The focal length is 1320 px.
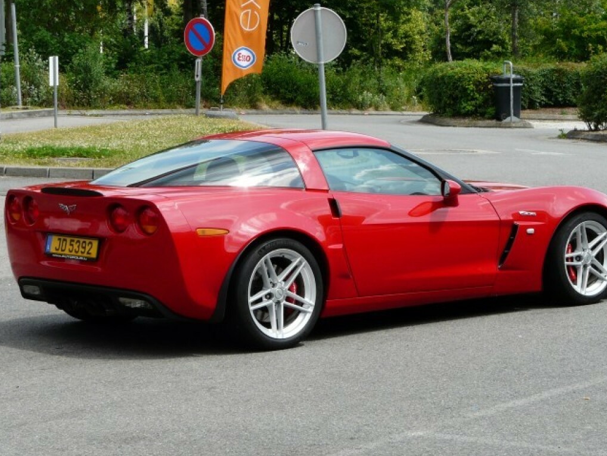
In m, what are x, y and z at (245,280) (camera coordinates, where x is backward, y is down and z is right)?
(-7.06, 0.28, -0.31)

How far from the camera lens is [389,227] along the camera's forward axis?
7.77 metres

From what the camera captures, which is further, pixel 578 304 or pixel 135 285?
pixel 578 304

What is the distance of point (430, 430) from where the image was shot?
5526 mm

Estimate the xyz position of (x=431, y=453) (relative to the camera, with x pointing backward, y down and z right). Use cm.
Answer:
(-515, 88, 50)

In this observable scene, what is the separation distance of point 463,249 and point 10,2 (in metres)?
41.2

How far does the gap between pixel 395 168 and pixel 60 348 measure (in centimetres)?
230

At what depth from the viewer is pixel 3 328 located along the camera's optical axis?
8.13 meters

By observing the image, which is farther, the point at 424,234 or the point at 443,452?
the point at 424,234

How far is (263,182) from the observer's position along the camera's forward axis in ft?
24.7

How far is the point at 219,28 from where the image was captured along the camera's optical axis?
53.5m

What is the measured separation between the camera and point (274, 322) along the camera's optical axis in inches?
286

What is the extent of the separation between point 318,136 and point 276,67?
39.8m

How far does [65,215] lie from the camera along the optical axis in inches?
287

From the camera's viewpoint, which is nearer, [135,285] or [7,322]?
[135,285]

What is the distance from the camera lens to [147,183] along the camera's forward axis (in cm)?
743

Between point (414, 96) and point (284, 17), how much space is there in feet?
23.5

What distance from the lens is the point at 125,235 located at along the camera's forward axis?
699cm

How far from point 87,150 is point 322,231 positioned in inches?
565

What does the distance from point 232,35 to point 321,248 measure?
27.4m

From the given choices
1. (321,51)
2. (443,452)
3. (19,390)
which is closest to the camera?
(443,452)

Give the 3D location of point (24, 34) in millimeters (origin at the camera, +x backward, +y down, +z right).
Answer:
(-60147, -8797, -12739)

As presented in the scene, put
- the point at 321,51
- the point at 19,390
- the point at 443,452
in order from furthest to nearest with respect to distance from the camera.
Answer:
the point at 321,51 → the point at 19,390 → the point at 443,452
